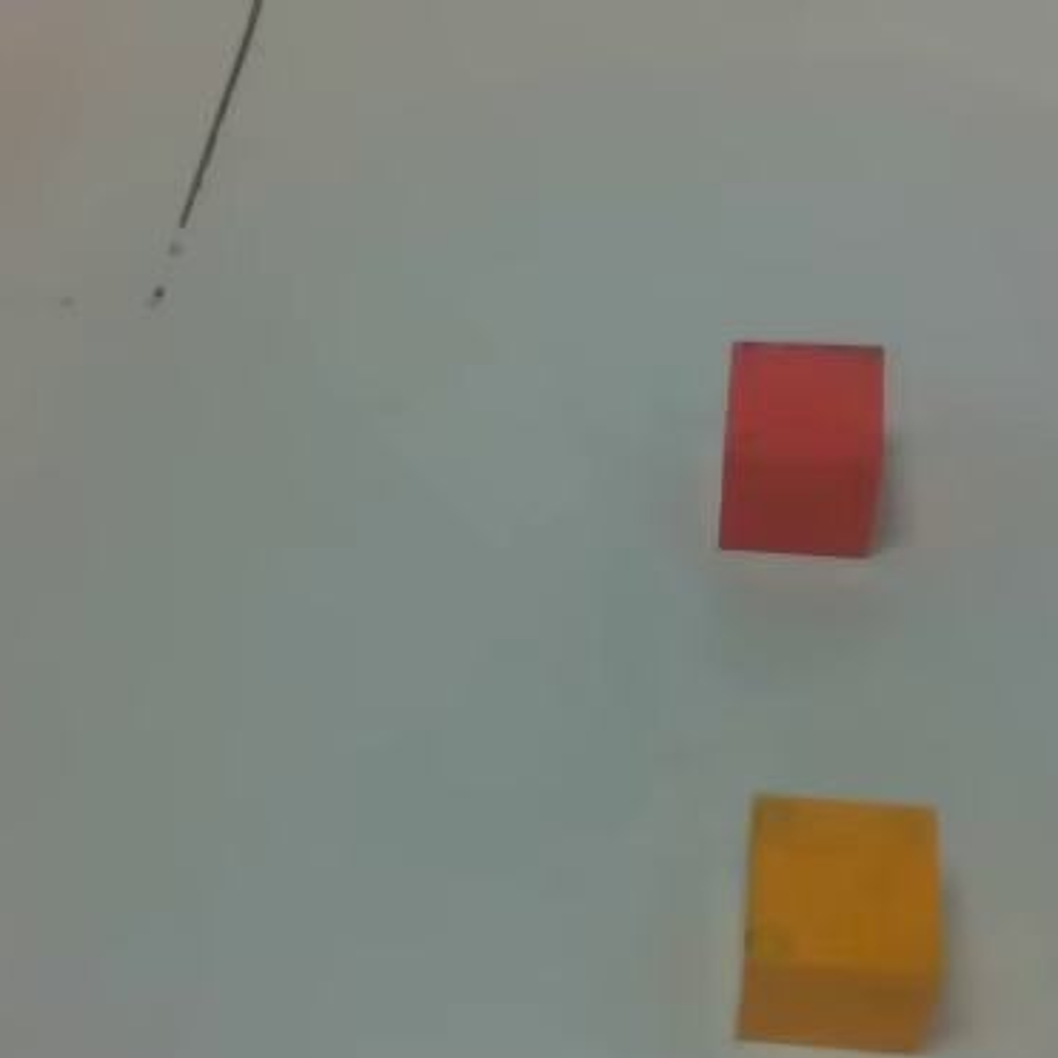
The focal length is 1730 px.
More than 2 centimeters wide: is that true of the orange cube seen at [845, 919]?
yes
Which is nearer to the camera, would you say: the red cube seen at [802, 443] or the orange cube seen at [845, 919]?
the orange cube
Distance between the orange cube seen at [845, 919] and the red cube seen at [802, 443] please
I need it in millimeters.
approximately 137 millimeters
